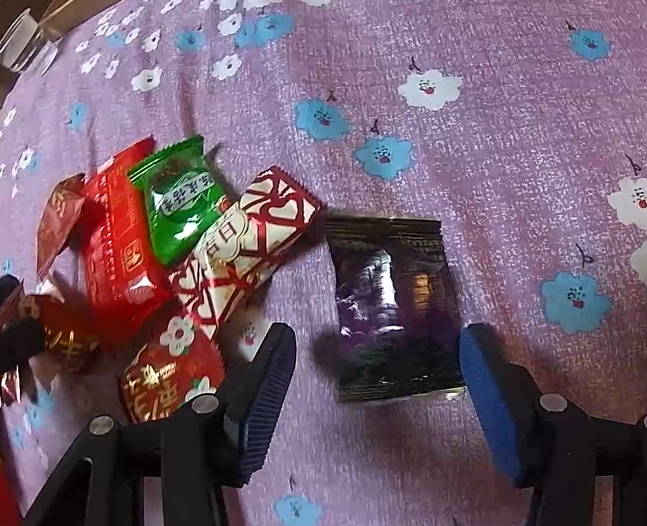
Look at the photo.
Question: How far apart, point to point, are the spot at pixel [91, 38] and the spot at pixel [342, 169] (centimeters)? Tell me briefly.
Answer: roughly 33.9 centimeters

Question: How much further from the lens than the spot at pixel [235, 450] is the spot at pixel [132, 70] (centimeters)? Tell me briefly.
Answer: By about 14.4 centimeters.

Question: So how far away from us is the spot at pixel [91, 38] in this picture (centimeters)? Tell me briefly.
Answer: Estimated at 27.5 centimeters.

